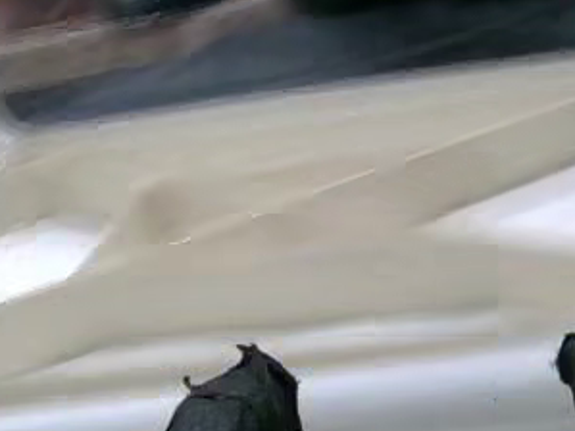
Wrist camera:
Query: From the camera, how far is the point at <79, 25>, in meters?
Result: 1.138 m
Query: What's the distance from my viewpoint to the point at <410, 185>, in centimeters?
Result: 33.2 cm
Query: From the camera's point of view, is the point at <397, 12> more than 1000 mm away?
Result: no
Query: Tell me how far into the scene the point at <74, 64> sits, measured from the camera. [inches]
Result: 34.9 in
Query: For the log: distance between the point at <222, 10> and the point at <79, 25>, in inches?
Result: 7.6 in
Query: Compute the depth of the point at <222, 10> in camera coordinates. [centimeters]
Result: 114.6 cm
